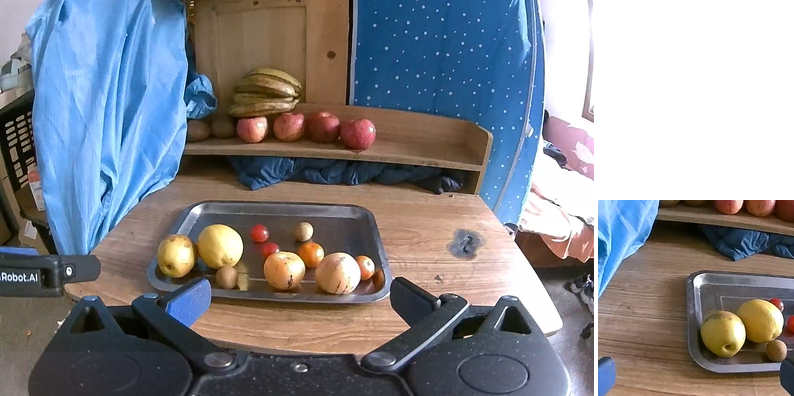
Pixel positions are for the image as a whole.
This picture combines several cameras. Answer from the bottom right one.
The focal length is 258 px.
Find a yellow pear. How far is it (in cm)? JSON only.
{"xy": [723, 338], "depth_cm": 27.5}
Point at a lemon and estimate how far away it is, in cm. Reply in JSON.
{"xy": [760, 321], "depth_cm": 30.0}
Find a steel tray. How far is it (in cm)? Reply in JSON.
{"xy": [696, 296], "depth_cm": 38.0}
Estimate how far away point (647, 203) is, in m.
0.429
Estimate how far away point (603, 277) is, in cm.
37.5
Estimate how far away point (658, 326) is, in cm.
33.5
